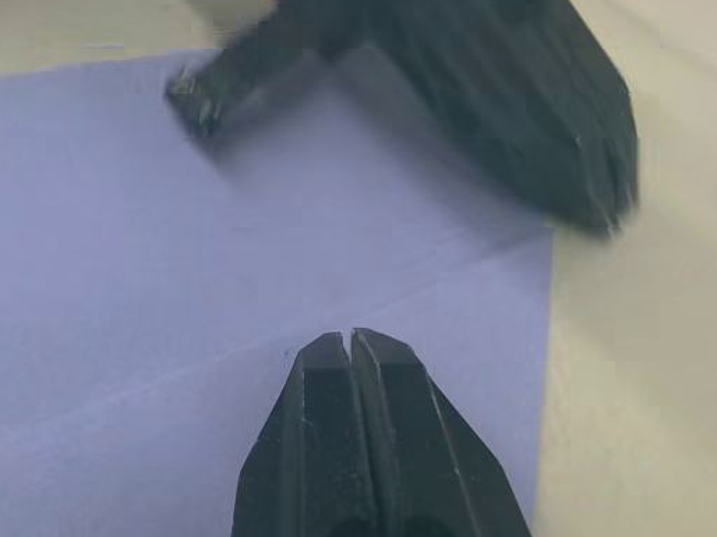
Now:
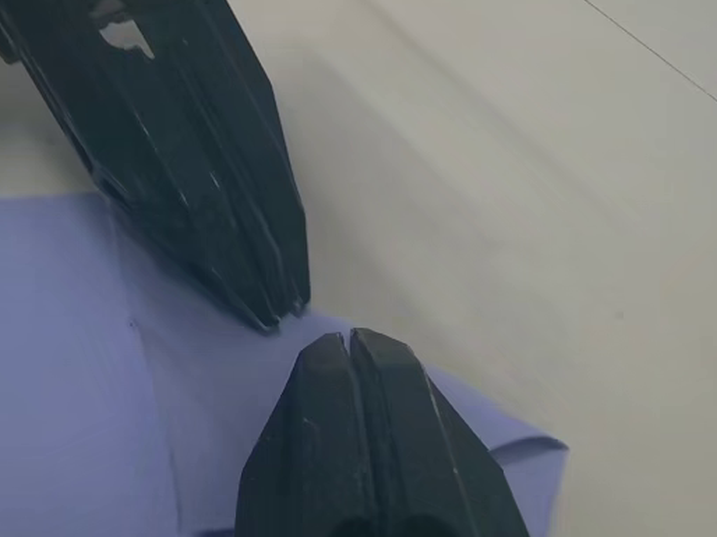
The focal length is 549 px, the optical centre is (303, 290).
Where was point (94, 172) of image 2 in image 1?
moved
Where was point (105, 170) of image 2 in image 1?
moved
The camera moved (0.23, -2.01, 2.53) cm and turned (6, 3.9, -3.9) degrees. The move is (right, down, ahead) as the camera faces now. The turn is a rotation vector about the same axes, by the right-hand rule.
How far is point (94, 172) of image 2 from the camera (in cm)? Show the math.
Match in image 1: it moved, so can't triangulate
Depth: about 9.4 cm
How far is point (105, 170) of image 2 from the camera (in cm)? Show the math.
Match in image 1: it moved, so can't triangulate
Depth: about 9.2 cm
